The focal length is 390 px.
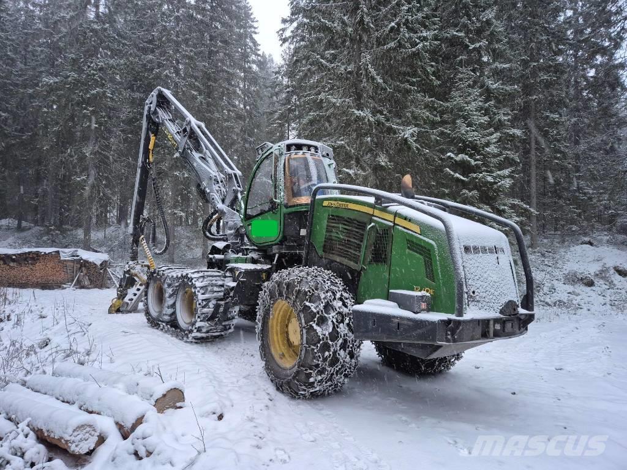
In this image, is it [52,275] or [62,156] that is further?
[62,156]

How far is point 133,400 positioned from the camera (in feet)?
9.88

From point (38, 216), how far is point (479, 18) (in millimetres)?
30586

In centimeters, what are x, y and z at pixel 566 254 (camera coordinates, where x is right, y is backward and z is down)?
(1337, -2073, 102)

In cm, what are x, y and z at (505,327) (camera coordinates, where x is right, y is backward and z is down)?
(189, -387, 92)

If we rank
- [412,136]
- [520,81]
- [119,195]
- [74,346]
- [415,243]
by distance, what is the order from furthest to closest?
[119,195] > [520,81] > [412,136] > [74,346] > [415,243]

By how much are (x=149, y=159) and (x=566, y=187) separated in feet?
75.6

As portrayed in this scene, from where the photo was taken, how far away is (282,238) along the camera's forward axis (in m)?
6.21

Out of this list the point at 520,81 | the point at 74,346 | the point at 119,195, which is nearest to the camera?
the point at 74,346

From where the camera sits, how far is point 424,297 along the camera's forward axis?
3732mm

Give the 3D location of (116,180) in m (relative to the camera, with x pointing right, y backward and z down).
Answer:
(-11.17, -22.16, -3.10)

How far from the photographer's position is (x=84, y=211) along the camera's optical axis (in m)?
20.3

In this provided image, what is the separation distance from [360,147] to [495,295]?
9.79 m

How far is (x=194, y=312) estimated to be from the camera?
21.6 ft

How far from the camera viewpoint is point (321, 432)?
3.51 m

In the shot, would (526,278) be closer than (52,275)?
Yes

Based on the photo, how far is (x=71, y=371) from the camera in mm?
3826

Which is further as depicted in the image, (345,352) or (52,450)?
(345,352)

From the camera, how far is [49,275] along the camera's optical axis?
1325 centimetres

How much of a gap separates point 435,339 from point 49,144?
2431 cm

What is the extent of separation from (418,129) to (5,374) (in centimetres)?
1231

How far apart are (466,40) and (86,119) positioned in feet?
59.5

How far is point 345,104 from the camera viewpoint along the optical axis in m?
12.9
